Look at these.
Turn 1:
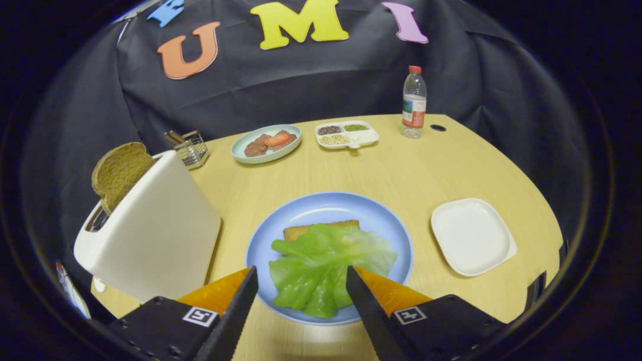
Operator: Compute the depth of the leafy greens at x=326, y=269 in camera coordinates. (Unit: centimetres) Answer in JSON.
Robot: {"value_cm": 18.0}
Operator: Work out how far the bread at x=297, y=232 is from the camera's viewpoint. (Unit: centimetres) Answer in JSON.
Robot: {"value_cm": 24.7}
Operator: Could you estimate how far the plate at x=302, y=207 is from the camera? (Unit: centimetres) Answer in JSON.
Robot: {"value_cm": 29.4}
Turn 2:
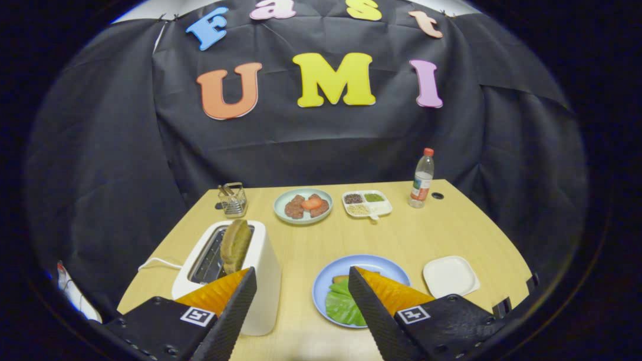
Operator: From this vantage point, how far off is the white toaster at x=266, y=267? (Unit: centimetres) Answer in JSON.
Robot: {"value_cm": 27.0}
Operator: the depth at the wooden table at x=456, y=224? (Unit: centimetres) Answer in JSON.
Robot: {"value_cm": 50.5}
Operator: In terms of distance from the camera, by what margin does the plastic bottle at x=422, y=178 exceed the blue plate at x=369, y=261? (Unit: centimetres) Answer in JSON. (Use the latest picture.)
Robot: {"value_cm": 18.2}
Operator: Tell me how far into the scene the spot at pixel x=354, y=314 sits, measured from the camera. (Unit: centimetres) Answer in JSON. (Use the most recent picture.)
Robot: {"value_cm": 25.8}
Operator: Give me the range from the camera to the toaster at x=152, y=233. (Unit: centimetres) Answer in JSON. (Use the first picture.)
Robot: {"value_cm": 12.9}
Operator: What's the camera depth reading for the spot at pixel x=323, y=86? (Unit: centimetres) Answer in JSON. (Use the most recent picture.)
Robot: {"value_cm": 76.1}
